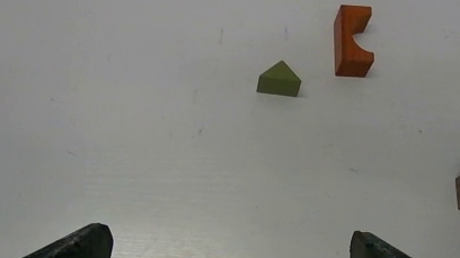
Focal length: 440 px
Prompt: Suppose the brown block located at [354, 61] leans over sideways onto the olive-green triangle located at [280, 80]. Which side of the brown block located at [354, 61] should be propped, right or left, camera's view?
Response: left

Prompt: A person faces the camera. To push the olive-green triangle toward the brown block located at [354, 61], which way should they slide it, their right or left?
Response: left

